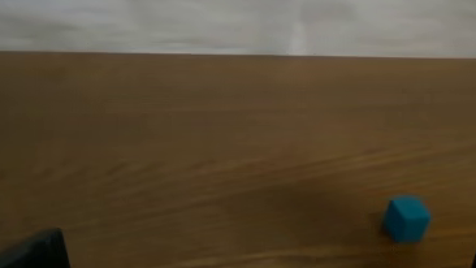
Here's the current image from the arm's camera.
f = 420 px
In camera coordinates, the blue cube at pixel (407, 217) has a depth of 350 mm.
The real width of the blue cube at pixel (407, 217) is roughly 39 mm.
